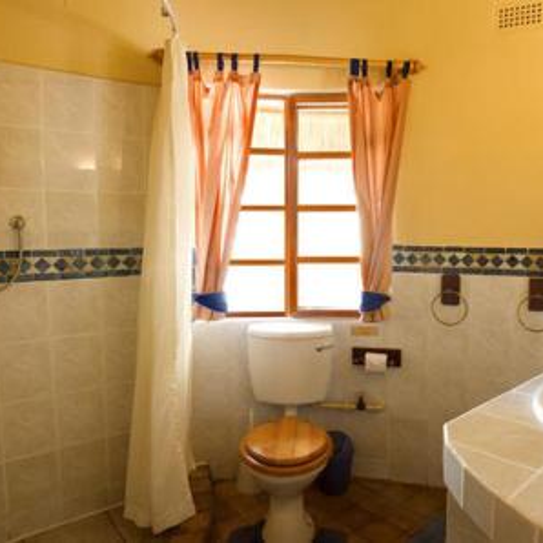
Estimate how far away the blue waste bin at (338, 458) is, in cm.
242.8
